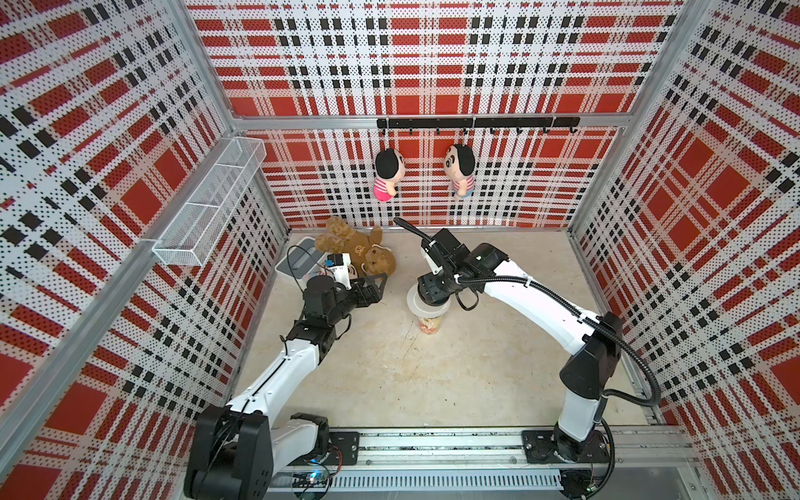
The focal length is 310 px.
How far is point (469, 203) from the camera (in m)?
1.21
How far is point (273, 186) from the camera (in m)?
1.12
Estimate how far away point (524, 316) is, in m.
0.53
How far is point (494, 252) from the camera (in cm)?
56.4
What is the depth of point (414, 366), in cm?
88.5
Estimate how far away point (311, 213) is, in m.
1.23
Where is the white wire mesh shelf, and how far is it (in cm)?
(238, 160), 90.0 cm
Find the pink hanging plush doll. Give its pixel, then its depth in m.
(391, 167), 0.939 m
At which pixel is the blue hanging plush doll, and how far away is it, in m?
(459, 159), 0.934 m
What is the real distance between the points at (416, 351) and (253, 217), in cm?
72.7
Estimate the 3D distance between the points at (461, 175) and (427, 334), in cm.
50.4
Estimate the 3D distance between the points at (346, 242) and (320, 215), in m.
0.23
